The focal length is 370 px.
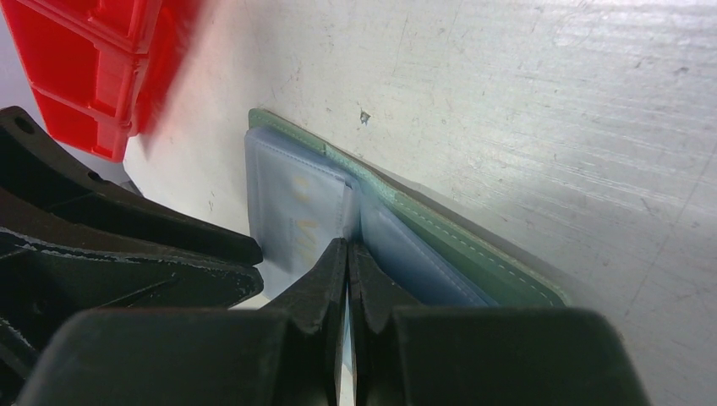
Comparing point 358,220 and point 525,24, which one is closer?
point 525,24

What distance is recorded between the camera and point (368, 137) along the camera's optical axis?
0.429ft

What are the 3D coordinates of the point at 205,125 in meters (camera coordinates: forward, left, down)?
(0.250, 0.103, -0.053)

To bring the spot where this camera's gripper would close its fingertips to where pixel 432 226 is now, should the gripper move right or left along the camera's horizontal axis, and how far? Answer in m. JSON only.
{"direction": "right", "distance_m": 0.027}

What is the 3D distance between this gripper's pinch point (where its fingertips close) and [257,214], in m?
0.066

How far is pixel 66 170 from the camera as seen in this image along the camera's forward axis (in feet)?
0.506

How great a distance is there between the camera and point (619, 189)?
7.6 centimetres

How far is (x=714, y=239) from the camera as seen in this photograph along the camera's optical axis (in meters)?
0.067

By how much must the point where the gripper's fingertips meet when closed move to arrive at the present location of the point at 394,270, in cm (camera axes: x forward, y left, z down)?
(-2.0, -1.7, 0.6)

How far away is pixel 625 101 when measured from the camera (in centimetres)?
7.2

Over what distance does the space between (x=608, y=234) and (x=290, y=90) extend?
0.129 m

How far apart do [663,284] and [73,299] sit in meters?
0.185

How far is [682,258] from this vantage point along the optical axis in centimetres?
7.2

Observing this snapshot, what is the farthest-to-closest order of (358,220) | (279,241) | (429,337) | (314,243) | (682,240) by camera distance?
(279,241)
(314,243)
(358,220)
(682,240)
(429,337)

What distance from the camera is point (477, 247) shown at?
0.343ft

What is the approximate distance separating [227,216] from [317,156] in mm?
145

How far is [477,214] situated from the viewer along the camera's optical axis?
0.105m

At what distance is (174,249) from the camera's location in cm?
15.4

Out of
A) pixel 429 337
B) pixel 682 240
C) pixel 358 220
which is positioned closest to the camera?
pixel 429 337

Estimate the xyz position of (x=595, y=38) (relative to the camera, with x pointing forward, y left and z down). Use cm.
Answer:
(7.2, -4.8, -3.3)

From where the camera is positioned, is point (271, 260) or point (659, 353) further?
point (271, 260)

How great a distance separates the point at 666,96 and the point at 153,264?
0.541 ft

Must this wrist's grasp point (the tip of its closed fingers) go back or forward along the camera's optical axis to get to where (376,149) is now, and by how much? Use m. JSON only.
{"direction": "back", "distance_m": 0.021}

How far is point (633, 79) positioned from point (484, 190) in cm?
4.2

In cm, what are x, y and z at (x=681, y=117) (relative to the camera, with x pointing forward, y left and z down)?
(6.6, -5.9, -1.5)

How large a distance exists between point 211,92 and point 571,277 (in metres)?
0.215

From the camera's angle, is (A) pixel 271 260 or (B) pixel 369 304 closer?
(B) pixel 369 304
